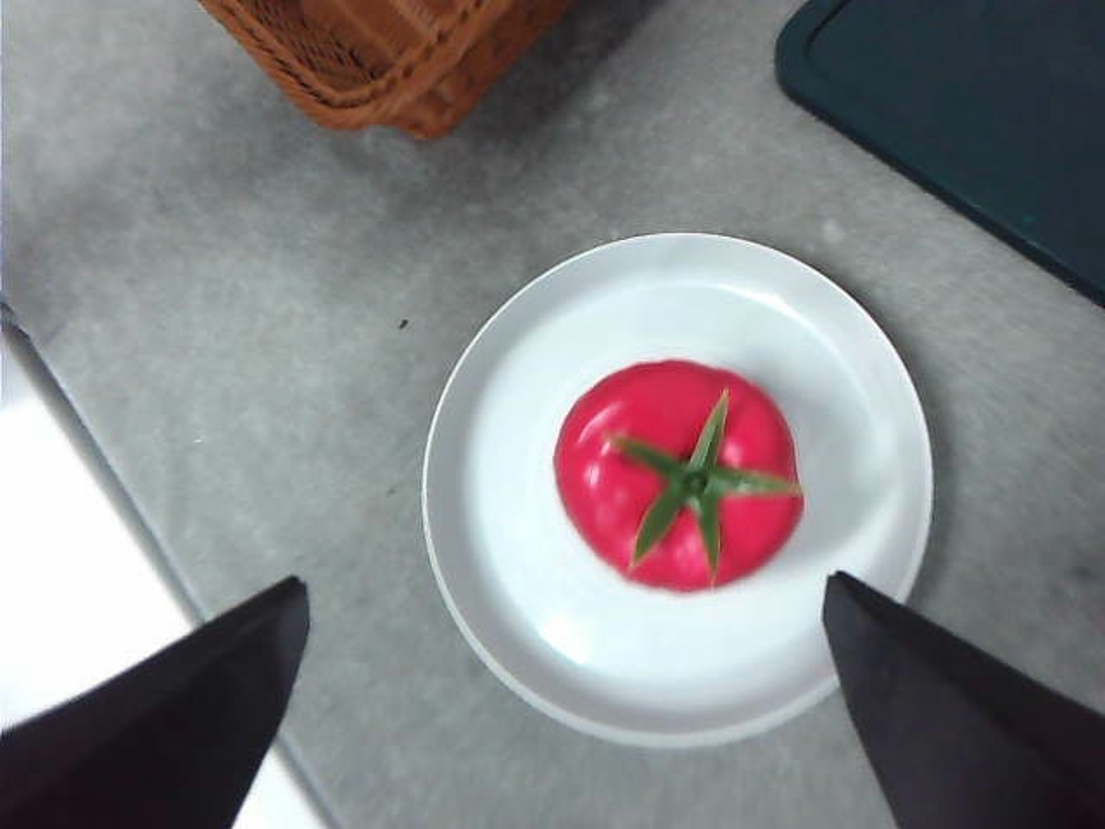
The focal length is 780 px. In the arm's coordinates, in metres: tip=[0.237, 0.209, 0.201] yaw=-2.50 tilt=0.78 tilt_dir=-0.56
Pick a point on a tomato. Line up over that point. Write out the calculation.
Tomato: at (677, 475)
Where the gripper would land: (725, 654)
Error right in the picture: about -0.003 m
Error up in the picture: about 0.049 m
Picture right, in the arm's axes = (cos(yaw), sin(yaw)) = (cos(-2.50), sin(-2.50)) = (-0.801, -0.598)
Picture up, in the arm's axes = (-sin(yaw), cos(yaw)) = (0.598, -0.801)
Move = error right * picture right + error up * picture up = -0.003 * (-0.801, -0.598) + 0.049 * (0.598, -0.801) = (0.032, -0.037) m
Target = tip + move = (0.237, 0.209) + (0.032, -0.037) = (0.269, 0.172) m
Distance to move = sqrt(0.032^2 + (-0.037)^2) = 0.049 m
Lined up to begin with (within 0.02 m)? 0.049 >= 0.02, so no
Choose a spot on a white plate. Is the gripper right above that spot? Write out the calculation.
White plate: at (631, 664)
Where the gripper would land: (725, 654)
Error right in the picture: about -0.034 m
Error up in the picture: about -0.003 m
Picture right, in the arm's axes = (cos(yaw), sin(yaw)) = (cos(-2.50), sin(-2.50)) = (-0.801, -0.598)
Picture up, in the arm's axes = (-sin(yaw), cos(yaw)) = (0.598, -0.801)
Move = error right * picture right + error up * picture up = -0.034 * (-0.801, -0.598) + (-0.003) * (0.598, -0.801) = (0.025, 0.023) m
Target = tip + move = (0.237, 0.209) + (0.025, 0.023) = (0.262, 0.232) m
Distance to move = sqrt(0.025^2 + 0.023^2) = 0.034 m
Lined up (within 0.02 m)? 0.034 >= 0.02, so no
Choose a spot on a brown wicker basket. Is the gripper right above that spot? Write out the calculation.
Brown wicker basket: at (408, 64)
Where the gripper would land: (725, 654)
Error right in the picture: about -0.103 m
Error up in the picture: about 0.223 m
Picture right, in the arm's axes = (cos(yaw), sin(yaw)) = (cos(-2.50), sin(-2.50)) = (-0.801, -0.598)
Picture up, in the arm's axes = (-sin(yaw), cos(yaw)) = (0.598, -0.801)
Move = error right * picture right + error up * picture up = -0.103 * (-0.801, -0.598) + 0.223 * (0.598, -0.801) = (0.216, -0.117) m
Target = tip + move = (0.237, 0.209) + (0.216, -0.117) = (0.453, 0.092) m
Distance to move = sqrt(0.216^2 + (-0.117)^2) = 0.246 m
Lined up (within 0.02 m)? 0.246 >= 0.02, so no
